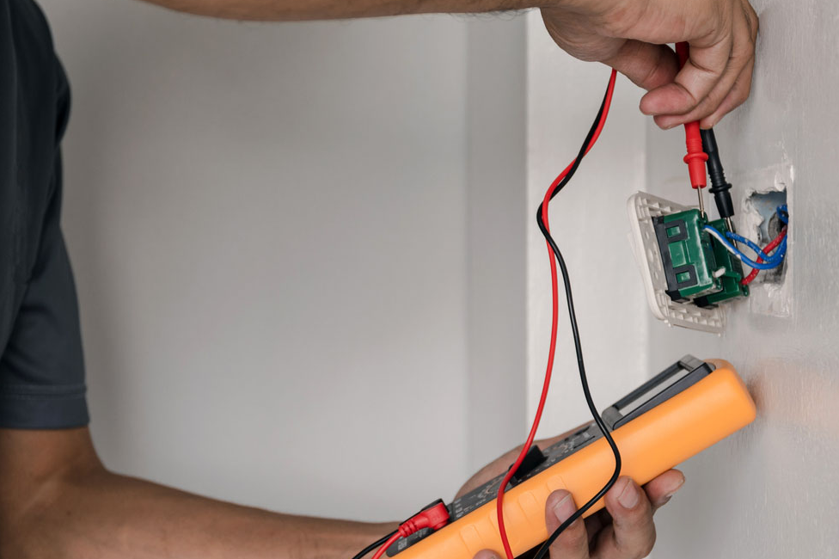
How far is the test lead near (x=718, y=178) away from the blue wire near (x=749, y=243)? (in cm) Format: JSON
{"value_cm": 4.1}
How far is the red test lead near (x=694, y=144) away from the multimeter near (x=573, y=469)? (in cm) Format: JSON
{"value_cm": 15.9}
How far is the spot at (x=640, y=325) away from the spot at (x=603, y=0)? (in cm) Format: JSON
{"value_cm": 28.7}
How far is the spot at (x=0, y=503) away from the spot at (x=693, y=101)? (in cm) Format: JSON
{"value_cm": 48.5}
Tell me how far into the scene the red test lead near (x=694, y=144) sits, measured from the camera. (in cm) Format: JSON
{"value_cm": 50.1}
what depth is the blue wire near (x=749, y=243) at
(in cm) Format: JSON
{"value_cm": 46.3}
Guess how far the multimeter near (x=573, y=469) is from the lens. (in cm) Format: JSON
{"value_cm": 49.0}
